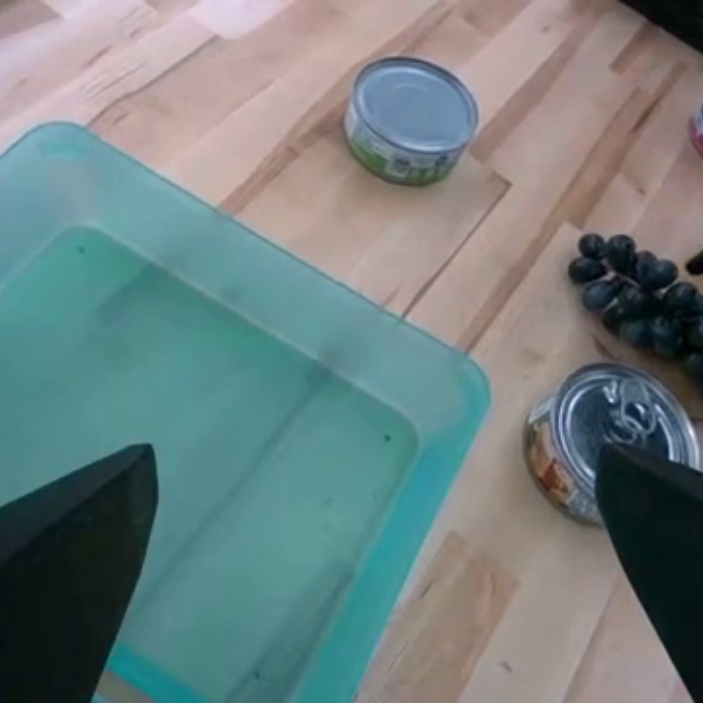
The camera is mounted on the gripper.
In the gripper's forward direction, the gap from the tips to the pale teal bin near (108,323) measures 228 millimeters.
The left/right displacement of the pale teal bin near (108,323) relative to the tool tip is 127 millimeters left.
